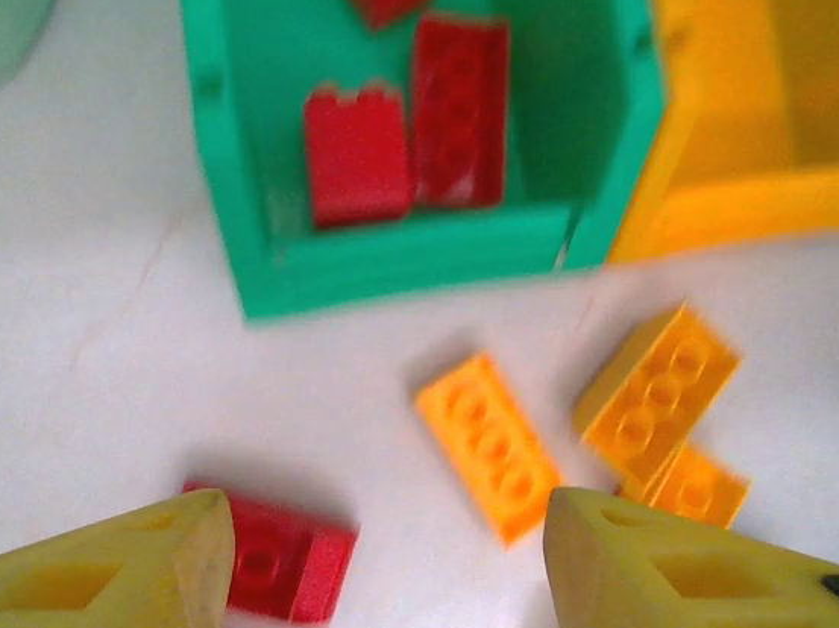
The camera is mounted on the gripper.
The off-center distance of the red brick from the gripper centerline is 3.6 cm left.
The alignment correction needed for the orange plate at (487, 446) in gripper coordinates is 3.7 cm right and 6.9 cm down.
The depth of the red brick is 19.1 cm.
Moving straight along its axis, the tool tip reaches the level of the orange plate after 10.2 cm.
